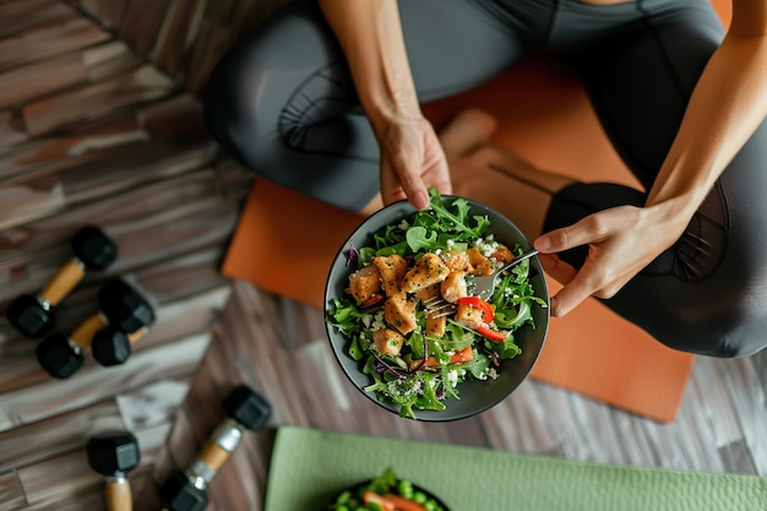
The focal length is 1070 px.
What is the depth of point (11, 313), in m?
1.287
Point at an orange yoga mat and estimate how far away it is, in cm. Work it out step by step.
Location: (545, 141)
Opposite edges: (259, 181), (692, 358)
Span in pixels = sqrt((692 - 259)**2 + (358 - 181)**2) = 468 px
Actual span ~ 58.9 cm
Depth = focal length * actual span / span in pixels = 1070 * 58.9 / 468 = 134.7 cm
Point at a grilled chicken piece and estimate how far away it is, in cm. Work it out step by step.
Location: (424, 273)
Opposite edges: (400, 288), (442, 262)
Span in pixels = sqrt((442 - 400)**2 + (288 - 262)**2) = 49 px
Actual span ~ 4.7 cm
Depth = focal length * actual span / span in pixels = 1070 * 4.7 / 49 = 102.6 cm
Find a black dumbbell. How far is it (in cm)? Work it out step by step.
Location: (82, 337)
Opposite edges: (43, 367), (141, 295)
Span in pixels = sqrt((141 - 43)**2 + (367 - 295)**2) = 122 px
Actual span ~ 14.5 cm
Depth = focal length * actual span / span in pixels = 1070 * 14.5 / 122 = 127.2 cm
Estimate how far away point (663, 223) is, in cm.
106.2
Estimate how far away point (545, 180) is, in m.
1.254
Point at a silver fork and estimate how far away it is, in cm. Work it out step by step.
Location: (478, 291)
Opposite edges: (428, 313), (537, 253)
Span in pixels = sqrt((537 - 428)**2 + (313 - 253)**2) = 124 px
Actual span ~ 11.8 cm
Depth = focal length * actual span / span in pixels = 1070 * 11.8 / 124 = 101.8 cm
